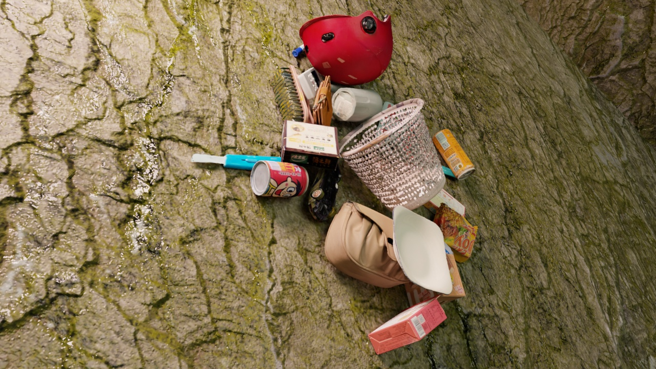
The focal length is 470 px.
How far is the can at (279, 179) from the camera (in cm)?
89.4
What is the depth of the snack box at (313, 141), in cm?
94.8
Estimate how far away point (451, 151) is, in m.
1.299
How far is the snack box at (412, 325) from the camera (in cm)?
89.7
